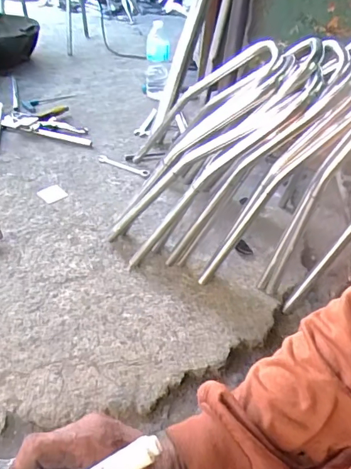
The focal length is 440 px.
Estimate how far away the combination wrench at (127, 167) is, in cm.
124.1
